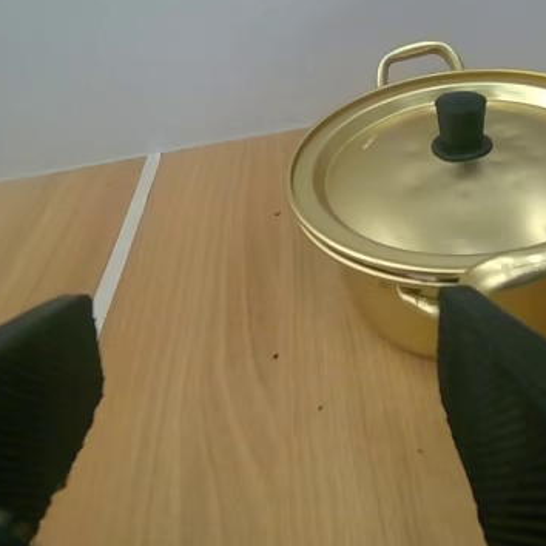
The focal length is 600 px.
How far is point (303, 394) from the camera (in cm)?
27.4
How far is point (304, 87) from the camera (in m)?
0.48
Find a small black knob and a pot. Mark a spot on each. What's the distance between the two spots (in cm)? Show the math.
Small black knob: at (460, 142), depth ≈ 27.2 cm
Pot: at (505, 182), depth ≈ 25.6 cm
Difference in the image plane ≈ 2.4 cm
Depth difference = 27.2 − 25.6 = 1.6 cm
Distance = √(difference in the image plane² + depth difference²) = √(2.4² + 1.6²) = 2.9 cm
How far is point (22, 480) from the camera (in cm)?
9.0
